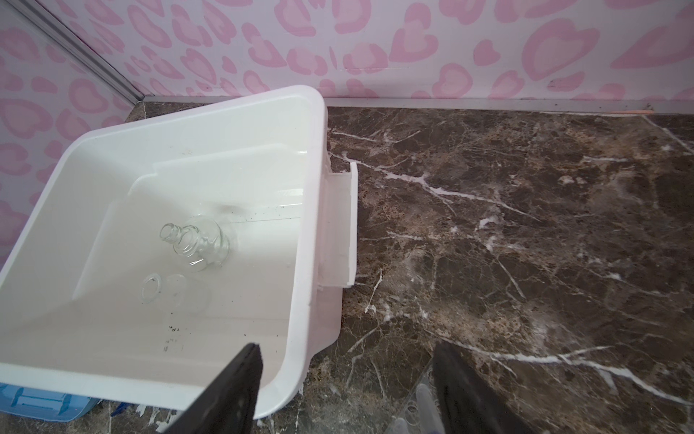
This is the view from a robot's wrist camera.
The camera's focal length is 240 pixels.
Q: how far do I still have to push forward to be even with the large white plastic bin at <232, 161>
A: Approx. 24.1cm.
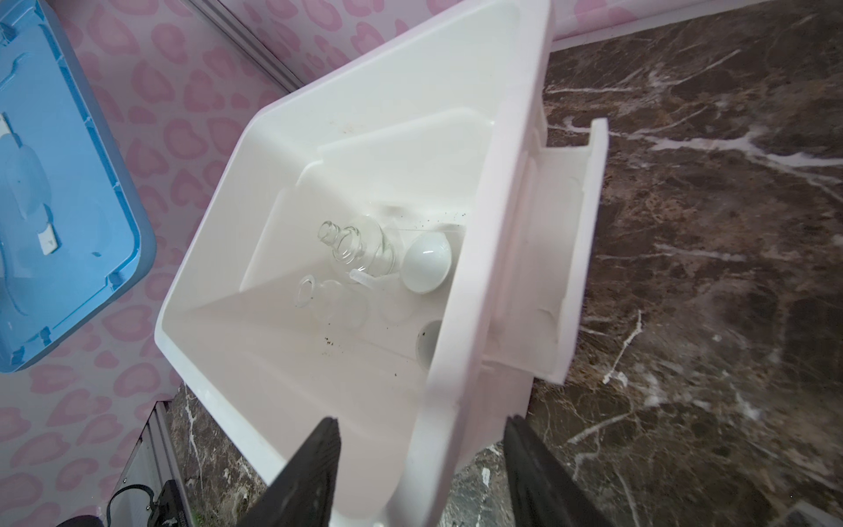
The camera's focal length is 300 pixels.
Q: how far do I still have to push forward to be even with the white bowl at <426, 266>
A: Approx. 23.4cm.
